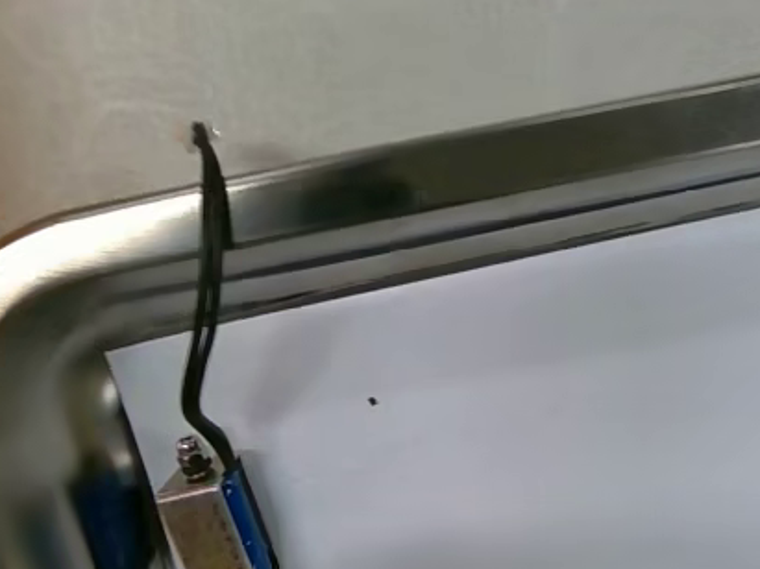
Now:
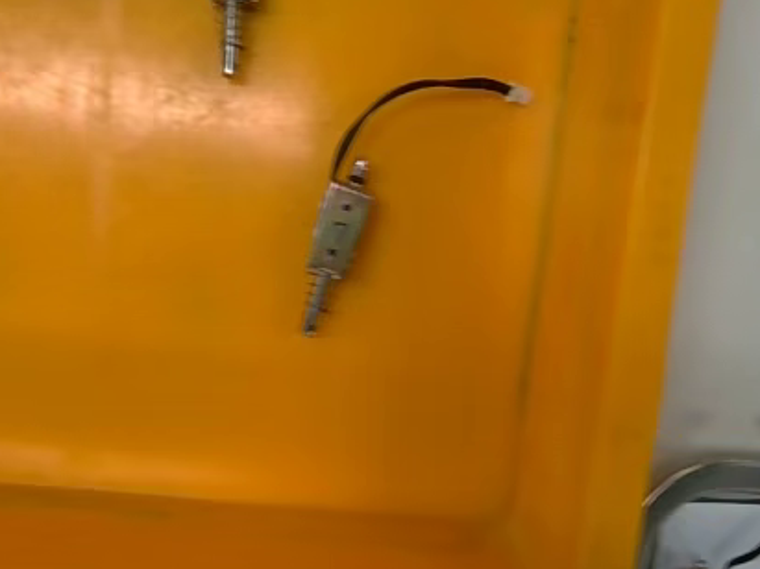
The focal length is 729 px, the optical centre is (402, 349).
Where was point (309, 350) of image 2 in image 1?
out of view
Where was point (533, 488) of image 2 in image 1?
out of view
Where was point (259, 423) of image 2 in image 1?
out of view
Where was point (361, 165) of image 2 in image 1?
out of view
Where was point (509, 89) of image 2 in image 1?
out of view
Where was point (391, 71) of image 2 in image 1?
out of view
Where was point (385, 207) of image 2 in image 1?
out of view
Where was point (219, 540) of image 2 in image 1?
out of view
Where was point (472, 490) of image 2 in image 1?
out of view
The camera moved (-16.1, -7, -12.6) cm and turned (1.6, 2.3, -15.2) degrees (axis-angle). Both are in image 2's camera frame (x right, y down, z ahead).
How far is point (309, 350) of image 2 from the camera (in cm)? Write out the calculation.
In image 1: out of view, so can't triangulate
Depth by eye ≈ 25.4 cm
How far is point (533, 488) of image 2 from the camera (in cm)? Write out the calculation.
In image 1: out of view, so can't triangulate
Depth by eye ≈ 24.6 cm
